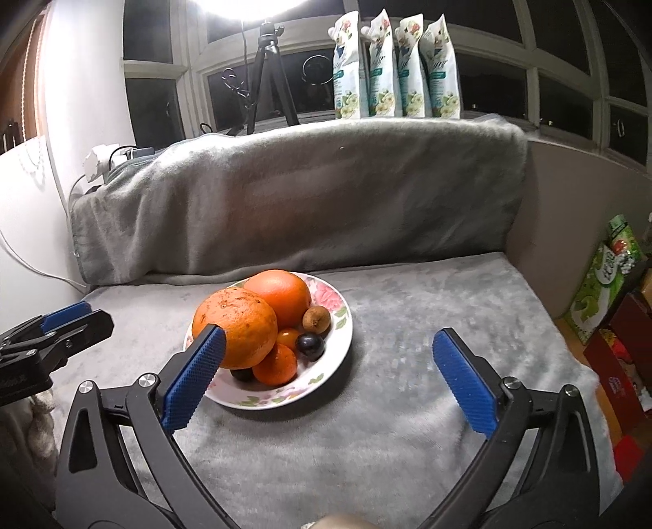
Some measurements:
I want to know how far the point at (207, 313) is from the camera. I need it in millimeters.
177
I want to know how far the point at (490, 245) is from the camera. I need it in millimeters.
325
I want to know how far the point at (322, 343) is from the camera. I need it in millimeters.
221
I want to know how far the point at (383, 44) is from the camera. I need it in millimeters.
323
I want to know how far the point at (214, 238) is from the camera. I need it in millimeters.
331
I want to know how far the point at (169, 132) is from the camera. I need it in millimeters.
803
